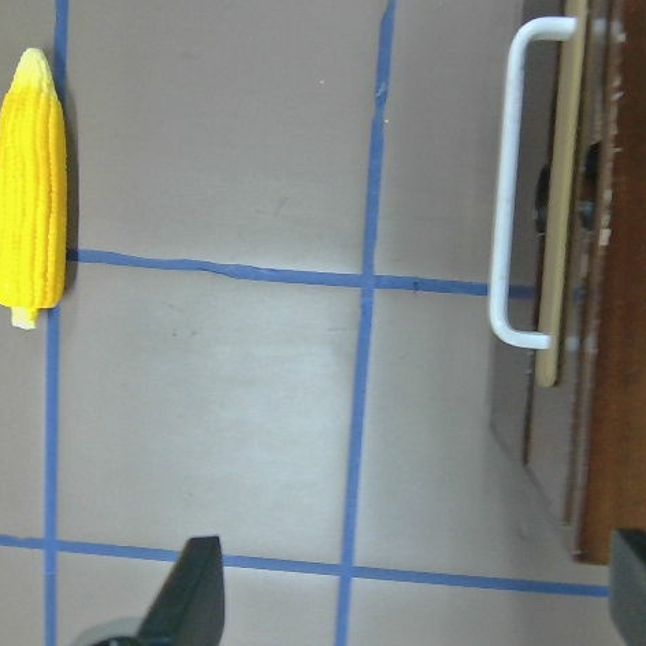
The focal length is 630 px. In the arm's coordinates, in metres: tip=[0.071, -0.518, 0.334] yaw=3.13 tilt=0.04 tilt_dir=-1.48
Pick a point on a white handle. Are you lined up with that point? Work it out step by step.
White handle: pixel (548, 29)
Where the gripper would land: (383, 362)
Gap right in the picture ≈ 0.082 m
Gap up in the picture ≈ 0.189 m
Picture right, in the arm's axes = (cos(yaw), sin(yaw)) = (cos(3.13), sin(3.13)) = (-1.000, 0.012)
Picture up, in the arm's axes = (-sin(yaw), cos(yaw)) = (-0.012, -1.000)
Move = gap right · picture right + gap up · picture up = 0.082 · (-1.000, 0.012) + 0.189 · (-0.012, -1.000) = (-0.084, -0.188) m
New position = tip + move = (0.071, -0.518) + (-0.084, -0.188) = (-0.013, -0.706) m
Length of the move = √((-0.084)² + (-0.188)²) = 0.206 m
Lined up (within 0.02 m)? 0.206 ≥ 0.02, so no
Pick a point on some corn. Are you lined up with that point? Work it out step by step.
Corn: pixel (28, 174)
Where the gripper would land: (383, 362)
Gap right in the picture ≈ -0.248 m
Gap up in the picture ≈ 0.144 m
Picture right, in the arm's axes = (cos(yaw), sin(yaw)) = (cos(3.13), sin(3.13)) = (-1.000, 0.012)
Picture up, in the arm's axes = (-sin(yaw), cos(yaw)) = (-0.012, -1.000)
Move = gap right · picture right + gap up · picture up = -0.248 · (-1.000, 0.012) + 0.144 · (-0.012, -1.000) = (0.246, -0.147) m
New position = tip + move = (0.071, -0.518) + (0.246, -0.147) = (0.317, -0.665) m
Length of the move = √(0.246² + (-0.147)²) = 0.287 m
Lined up (within 0.02 m)? 0.287 ≥ 0.02, so no
